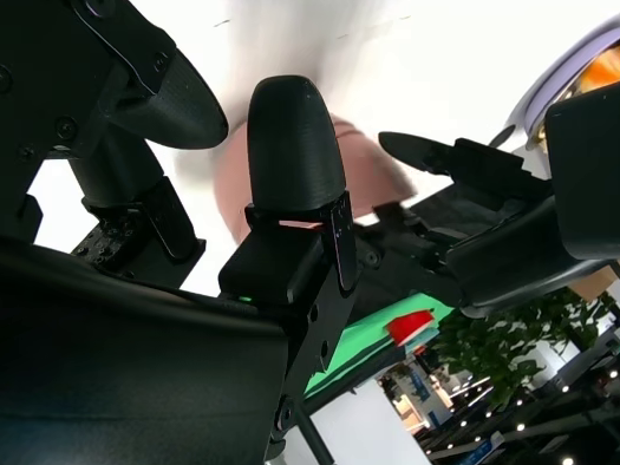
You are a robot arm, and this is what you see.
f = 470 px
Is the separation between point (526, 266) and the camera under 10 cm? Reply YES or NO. NO
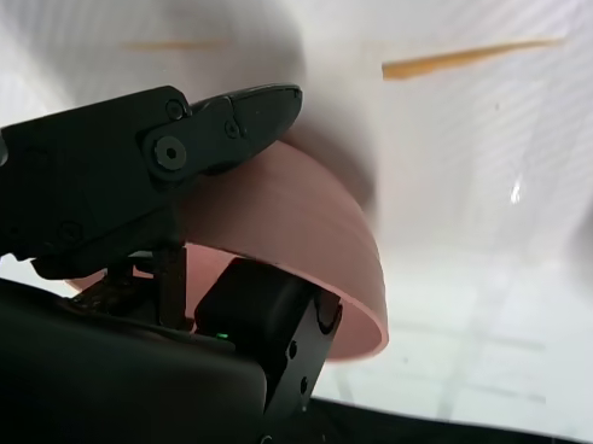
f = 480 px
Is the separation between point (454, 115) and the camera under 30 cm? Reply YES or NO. YES
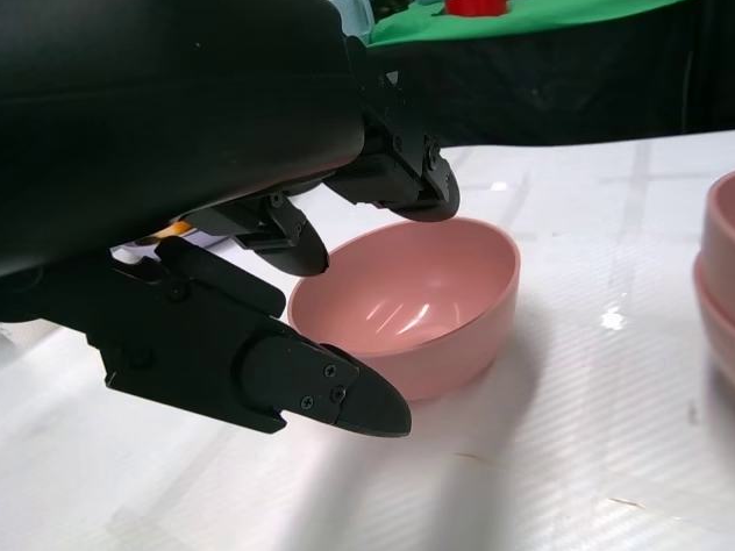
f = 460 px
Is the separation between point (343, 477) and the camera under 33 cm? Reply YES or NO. YES
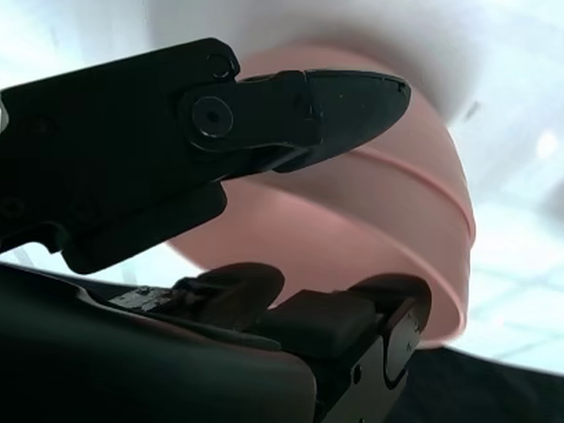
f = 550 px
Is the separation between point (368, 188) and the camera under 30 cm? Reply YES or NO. YES
